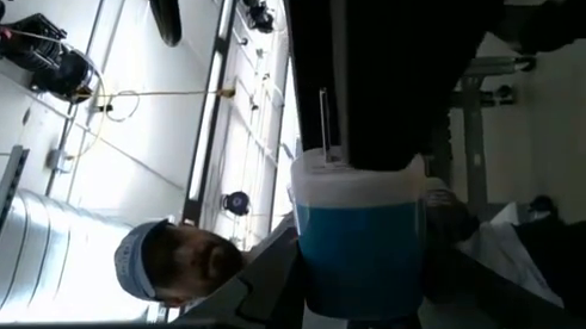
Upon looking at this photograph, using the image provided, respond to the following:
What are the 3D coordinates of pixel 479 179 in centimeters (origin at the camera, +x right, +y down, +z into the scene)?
(147.5, 11.7, 296.9)

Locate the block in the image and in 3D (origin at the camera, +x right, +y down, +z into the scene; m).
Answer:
[358,243], at (0.015, 0.018, 0.086)

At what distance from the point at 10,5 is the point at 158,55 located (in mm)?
1344

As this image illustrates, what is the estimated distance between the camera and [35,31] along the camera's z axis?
2.134 meters

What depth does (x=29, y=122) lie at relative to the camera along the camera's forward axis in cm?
239.4

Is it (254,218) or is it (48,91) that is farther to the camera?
(254,218)

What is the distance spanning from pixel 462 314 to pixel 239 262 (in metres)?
0.685

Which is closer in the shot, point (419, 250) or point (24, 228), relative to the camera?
point (419, 250)

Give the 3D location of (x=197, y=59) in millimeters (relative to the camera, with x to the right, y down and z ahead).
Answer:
(-947, -1054, 4019)

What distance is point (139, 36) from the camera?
3232 millimetres

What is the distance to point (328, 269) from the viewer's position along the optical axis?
3.47 inches

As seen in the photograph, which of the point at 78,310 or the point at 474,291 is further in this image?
the point at 78,310

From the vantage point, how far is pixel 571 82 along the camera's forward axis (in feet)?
7.126

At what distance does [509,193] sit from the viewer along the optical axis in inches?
115.50

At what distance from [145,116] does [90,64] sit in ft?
3.068

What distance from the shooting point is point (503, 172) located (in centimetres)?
305.6

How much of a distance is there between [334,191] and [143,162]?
11.256ft

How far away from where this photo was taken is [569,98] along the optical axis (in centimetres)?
217.8
